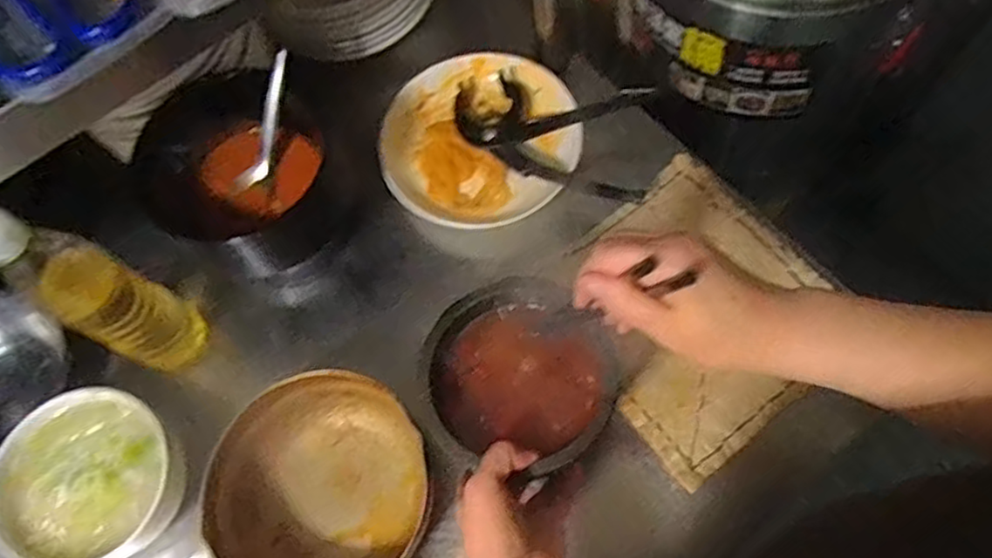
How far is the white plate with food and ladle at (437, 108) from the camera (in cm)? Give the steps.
Endpoints: (378, 140), (584, 140)
True size ≈ 21.2 cm
Apparent size = 584 - 378 = 206 px
Focal length ≈ 680 px
Distance = focal length · true size / apparent size = 680 · 21.2 / 206 = 70.0 cm
